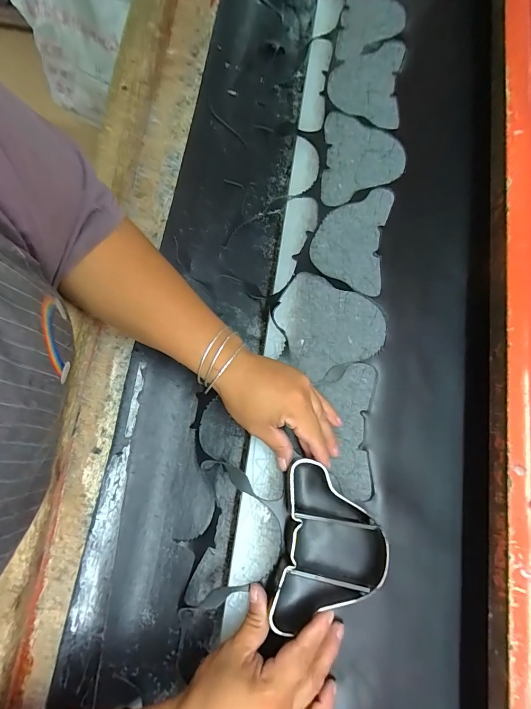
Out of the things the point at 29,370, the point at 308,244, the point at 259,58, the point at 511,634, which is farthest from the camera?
the point at 259,58

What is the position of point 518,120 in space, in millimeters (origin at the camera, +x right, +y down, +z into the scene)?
(267, -247, 394)

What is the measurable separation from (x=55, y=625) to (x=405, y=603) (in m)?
0.340

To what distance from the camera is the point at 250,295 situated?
0.437m

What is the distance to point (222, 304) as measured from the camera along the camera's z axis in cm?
43.1

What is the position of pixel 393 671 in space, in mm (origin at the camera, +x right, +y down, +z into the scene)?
(118, 293, 322)

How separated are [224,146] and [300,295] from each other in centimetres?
23.9

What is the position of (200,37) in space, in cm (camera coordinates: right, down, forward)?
(-8.7, -41.9, 47.8)

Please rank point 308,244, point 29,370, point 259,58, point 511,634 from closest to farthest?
point 29,370, point 511,634, point 308,244, point 259,58

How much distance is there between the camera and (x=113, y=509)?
0.350m

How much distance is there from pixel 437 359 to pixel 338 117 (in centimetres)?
33.0

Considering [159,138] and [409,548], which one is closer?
[409,548]

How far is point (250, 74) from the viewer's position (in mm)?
496

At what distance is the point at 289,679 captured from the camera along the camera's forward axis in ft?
0.858

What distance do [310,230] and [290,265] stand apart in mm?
51

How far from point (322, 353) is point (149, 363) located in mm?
192

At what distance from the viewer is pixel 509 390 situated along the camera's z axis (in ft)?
1.062

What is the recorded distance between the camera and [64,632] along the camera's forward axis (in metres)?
0.314

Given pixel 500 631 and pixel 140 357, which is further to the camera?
pixel 140 357

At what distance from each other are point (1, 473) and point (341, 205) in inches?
16.75

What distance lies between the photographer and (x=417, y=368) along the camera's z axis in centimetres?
39.3

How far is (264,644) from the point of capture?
0.298m

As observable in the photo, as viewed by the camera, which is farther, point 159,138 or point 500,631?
point 159,138
